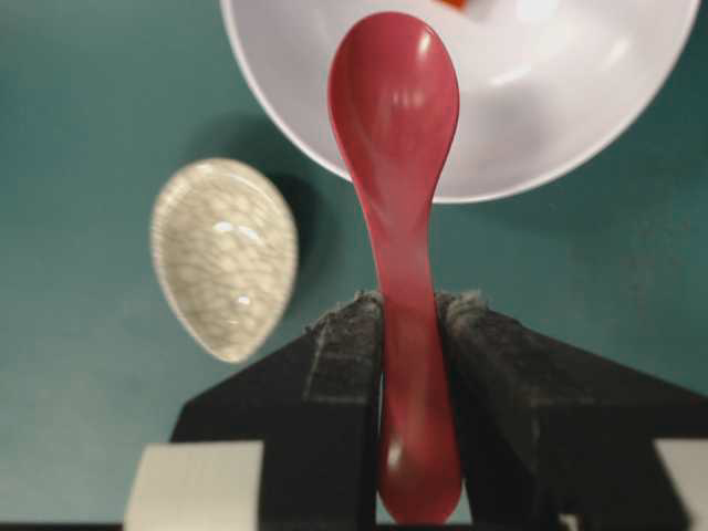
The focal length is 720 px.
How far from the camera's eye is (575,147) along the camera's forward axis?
233 millimetres

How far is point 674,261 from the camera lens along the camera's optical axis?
0.973 feet

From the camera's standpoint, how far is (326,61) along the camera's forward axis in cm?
27.0

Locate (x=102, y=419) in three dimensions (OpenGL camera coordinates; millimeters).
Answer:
(-124, -72, -360)

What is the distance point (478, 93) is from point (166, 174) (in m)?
0.142

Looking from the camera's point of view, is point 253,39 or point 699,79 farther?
point 699,79

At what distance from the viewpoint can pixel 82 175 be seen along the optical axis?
329mm

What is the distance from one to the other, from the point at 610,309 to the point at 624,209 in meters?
0.043

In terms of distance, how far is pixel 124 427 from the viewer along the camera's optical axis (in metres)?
0.359

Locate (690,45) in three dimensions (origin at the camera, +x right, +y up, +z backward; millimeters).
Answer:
(131, 89, -276)

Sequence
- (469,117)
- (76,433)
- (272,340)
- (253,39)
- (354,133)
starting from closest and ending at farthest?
(354,133)
(253,39)
(469,117)
(272,340)
(76,433)

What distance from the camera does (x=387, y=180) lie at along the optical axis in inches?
6.24

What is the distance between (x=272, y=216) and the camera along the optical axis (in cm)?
29.9

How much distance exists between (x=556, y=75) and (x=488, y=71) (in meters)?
0.027

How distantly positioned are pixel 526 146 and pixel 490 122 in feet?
0.070

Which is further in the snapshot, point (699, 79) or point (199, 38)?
point (199, 38)

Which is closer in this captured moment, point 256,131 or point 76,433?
point 256,131

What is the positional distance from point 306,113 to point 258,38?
0.098ft

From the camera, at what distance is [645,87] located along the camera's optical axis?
0.223 metres

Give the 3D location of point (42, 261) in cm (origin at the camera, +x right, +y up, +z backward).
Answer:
(-14.7, 0.7, -34.3)

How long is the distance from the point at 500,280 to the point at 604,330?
49 mm

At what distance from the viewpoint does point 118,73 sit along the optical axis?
31.5cm

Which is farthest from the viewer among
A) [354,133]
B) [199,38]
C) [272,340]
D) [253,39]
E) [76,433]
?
[76,433]
